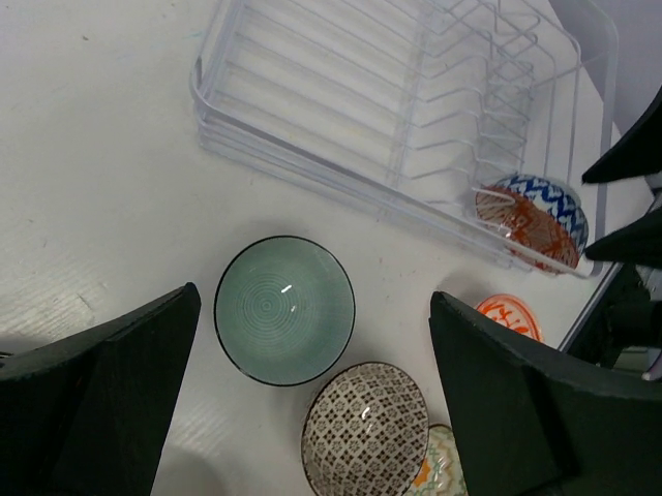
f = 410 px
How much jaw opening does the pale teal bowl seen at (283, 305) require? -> Best guess: 11 cm.
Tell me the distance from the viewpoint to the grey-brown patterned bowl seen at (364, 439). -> The camera is 34 cm from the grey-brown patterned bowl seen at (364, 439).
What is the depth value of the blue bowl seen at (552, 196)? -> 36 cm.
